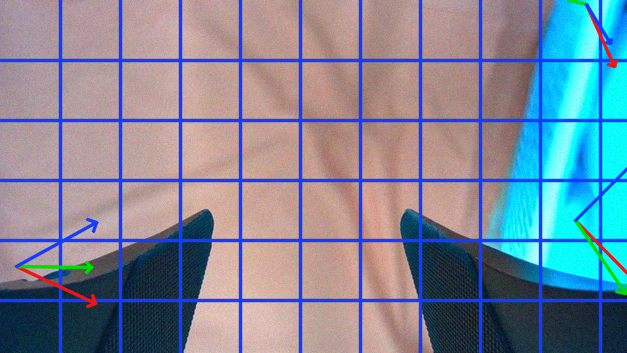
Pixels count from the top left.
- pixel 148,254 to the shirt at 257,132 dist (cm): 20.8
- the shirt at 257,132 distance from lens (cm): 28.9
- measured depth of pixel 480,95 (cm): 26.1
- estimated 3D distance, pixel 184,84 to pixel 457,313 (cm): 27.8
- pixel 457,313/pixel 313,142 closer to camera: pixel 457,313
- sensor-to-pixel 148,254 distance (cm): 9.0
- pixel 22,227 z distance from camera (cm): 34.1
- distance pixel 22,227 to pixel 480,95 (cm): 47.6
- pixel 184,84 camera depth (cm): 28.6
